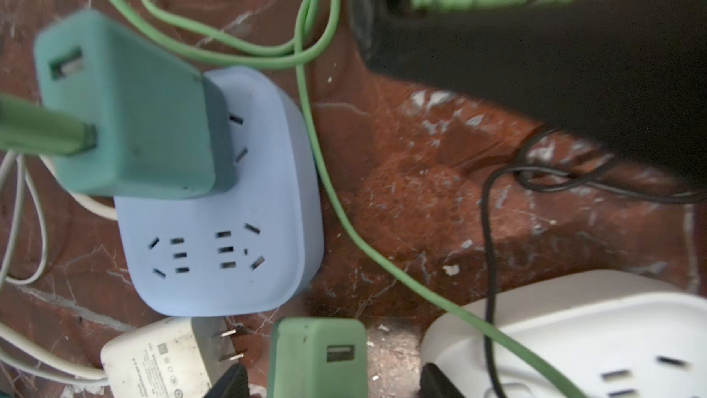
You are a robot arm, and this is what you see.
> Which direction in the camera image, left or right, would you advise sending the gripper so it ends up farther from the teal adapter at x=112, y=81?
Right
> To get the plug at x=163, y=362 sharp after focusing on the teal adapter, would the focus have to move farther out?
Yes
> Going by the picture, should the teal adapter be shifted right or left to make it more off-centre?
Left
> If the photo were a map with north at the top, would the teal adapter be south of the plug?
No
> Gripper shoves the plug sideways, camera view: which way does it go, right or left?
Left
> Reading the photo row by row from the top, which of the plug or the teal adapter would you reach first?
The teal adapter
